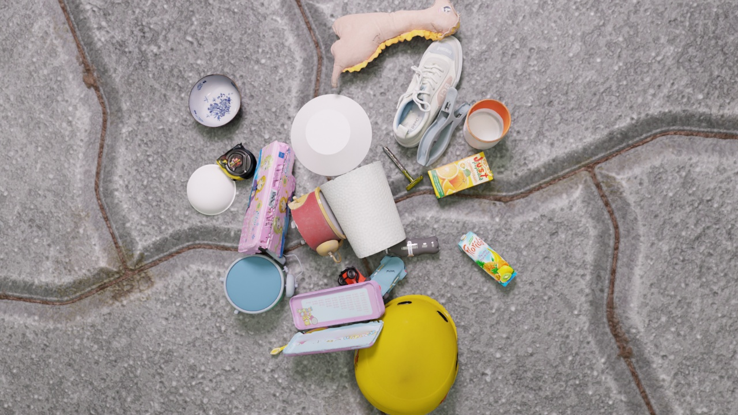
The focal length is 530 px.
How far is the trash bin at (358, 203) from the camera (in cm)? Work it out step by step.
Opposite edges: (350, 171), (385, 250)
Actual size ~ 17.1 cm
Apparent size = sqrt((385 - 350)**2 + (250 - 171)**2) = 86 px
Depth = focal length * actual size / apparent size = 530 * 17.1 / 86 = 105.4 cm
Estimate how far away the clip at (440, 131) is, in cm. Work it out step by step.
Opposite edges: (457, 89), (417, 162)
Actual size ~ 16.7 cm
Apparent size = sqrt((457 - 417)**2 + (162 - 89)**2) = 83 px
Depth = focal length * actual size / apparent size = 530 * 16.7 / 83 = 106.6 cm
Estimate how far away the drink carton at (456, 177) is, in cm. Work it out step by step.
Opposite edges: (432, 185), (488, 165)
Actual size ~ 12.1 cm
Apparent size = sqrt((488 - 432)**2 + (185 - 165)**2) = 59 px
Depth = focal length * actual size / apparent size = 530 * 12.1 / 59 = 108.7 cm
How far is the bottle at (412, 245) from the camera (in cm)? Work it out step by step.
Opposite edges: (387, 249), (439, 245)
Actual size ~ 10.6 cm
Apparent size = sqrt((439 - 387)**2 + (249 - 245)**2) = 52 px
Depth = focal length * actual size / apparent size = 530 * 10.6 / 52 = 108.0 cm
